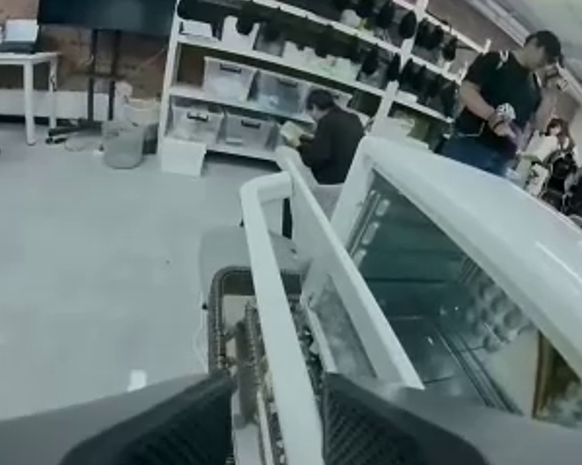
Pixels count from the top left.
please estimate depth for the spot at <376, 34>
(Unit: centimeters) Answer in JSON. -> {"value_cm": 238.8}
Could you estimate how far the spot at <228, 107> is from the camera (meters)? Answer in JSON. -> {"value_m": 2.455}
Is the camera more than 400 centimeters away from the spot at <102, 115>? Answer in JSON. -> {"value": false}
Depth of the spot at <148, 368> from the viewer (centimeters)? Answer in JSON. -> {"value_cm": 91.9}
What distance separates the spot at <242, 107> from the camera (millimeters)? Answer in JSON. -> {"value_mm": 2492}
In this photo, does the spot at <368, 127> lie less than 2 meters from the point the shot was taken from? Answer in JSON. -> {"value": false}
